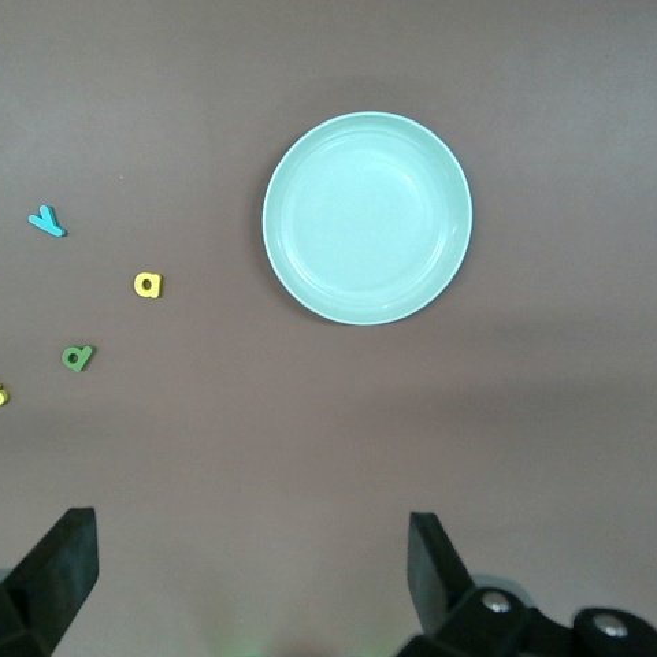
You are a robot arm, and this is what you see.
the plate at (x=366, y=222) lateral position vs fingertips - 0.09 meters right
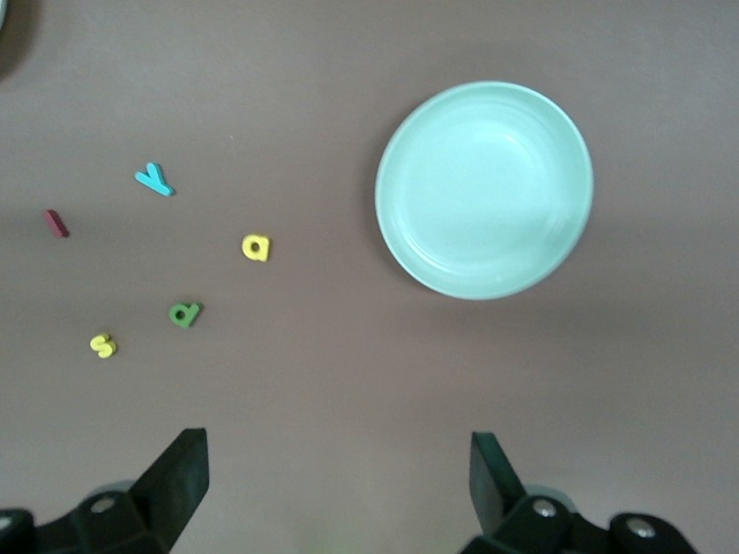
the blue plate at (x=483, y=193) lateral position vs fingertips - 0.12 meters right
